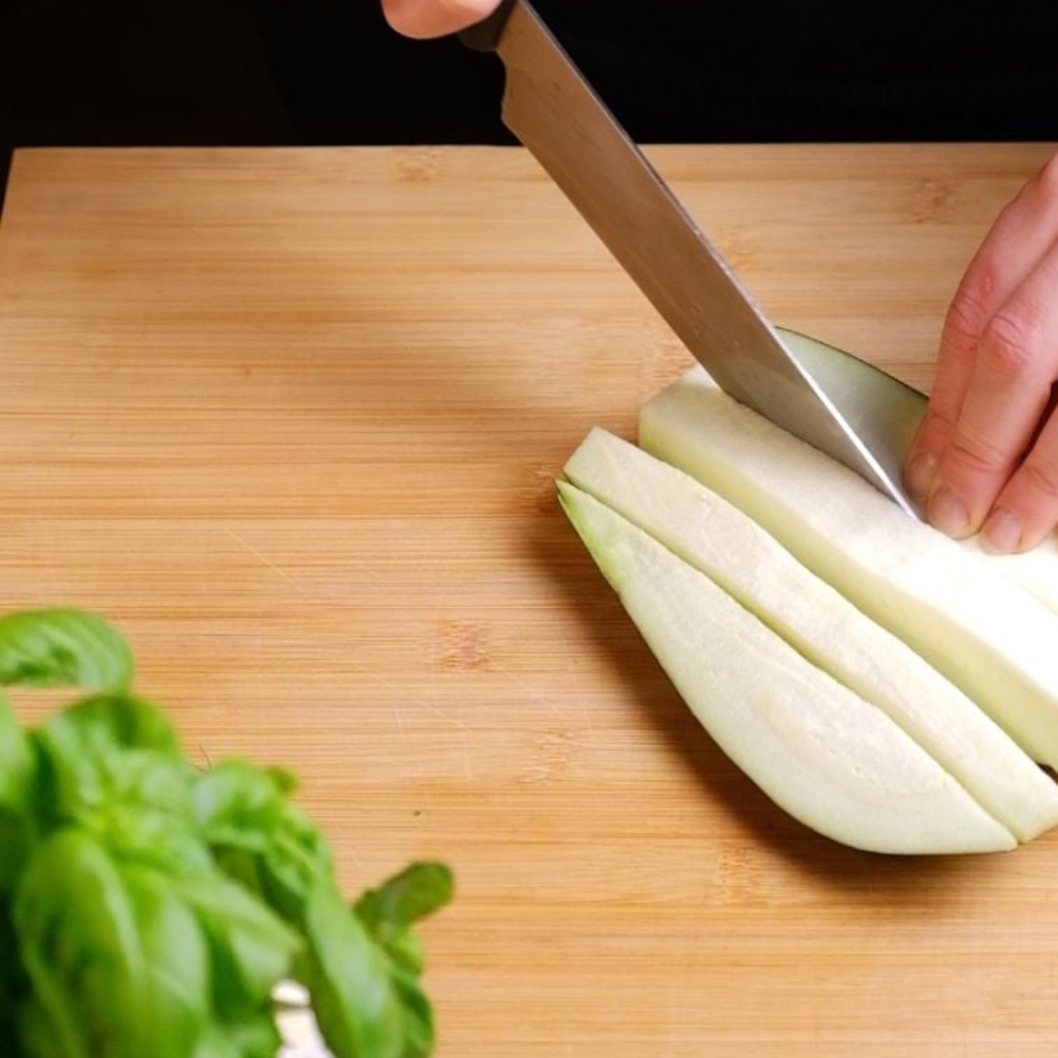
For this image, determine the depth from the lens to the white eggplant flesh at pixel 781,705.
It's roughly 28.4 inches from the lens.
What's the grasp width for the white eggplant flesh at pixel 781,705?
About 1.3 inches across.
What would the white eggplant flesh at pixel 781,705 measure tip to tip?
5.6 inches.
